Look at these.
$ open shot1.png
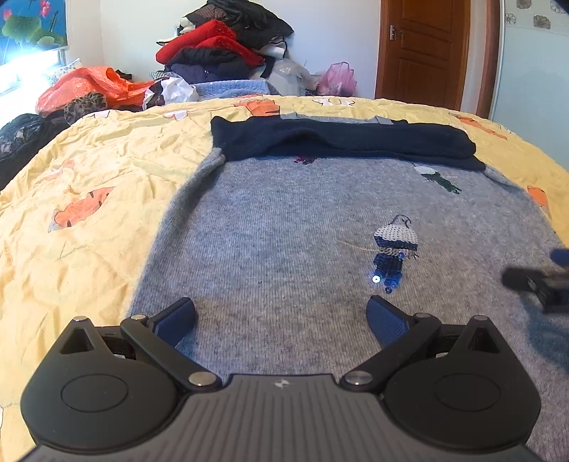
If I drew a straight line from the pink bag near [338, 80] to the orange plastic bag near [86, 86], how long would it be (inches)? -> Around 65.7 inches.
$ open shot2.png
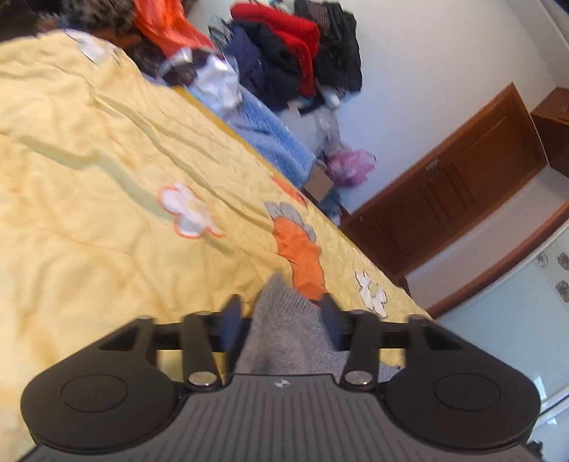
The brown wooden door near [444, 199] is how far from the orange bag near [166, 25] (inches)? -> Best guess: 91.3 inches.
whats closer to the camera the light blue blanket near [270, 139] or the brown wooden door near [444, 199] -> That would be the light blue blanket.
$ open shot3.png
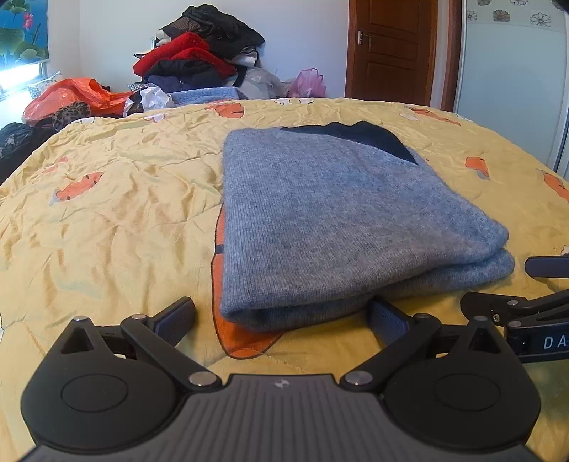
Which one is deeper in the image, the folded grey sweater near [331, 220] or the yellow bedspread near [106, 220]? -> Probably the yellow bedspread.
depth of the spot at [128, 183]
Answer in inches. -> Looks like 10.3 inches.
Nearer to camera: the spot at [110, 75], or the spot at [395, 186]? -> The spot at [395, 186], by the look of it.
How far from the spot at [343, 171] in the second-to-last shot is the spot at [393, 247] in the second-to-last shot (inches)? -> Straight line: 39.7 inches.
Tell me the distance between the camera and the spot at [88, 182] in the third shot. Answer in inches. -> Its depth is about 10.7 inches.
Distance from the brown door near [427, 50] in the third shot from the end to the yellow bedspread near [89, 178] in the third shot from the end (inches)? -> 100.8 inches or so.
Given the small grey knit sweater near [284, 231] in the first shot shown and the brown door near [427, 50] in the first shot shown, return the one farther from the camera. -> The brown door.
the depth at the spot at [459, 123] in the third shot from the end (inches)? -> Roughly 20.1 inches from the viewpoint.
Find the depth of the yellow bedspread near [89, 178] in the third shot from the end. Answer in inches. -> I'd say 10.7 inches.
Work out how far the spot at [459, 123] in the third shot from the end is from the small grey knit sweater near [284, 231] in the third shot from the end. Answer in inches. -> Estimated: 24.2 inches.
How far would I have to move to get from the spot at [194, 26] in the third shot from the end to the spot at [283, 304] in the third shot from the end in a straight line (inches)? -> About 79.2 inches.
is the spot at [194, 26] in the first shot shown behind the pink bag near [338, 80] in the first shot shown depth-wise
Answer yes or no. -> No.
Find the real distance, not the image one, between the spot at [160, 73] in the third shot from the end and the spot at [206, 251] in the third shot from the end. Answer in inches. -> Straight line: 65.7 inches.
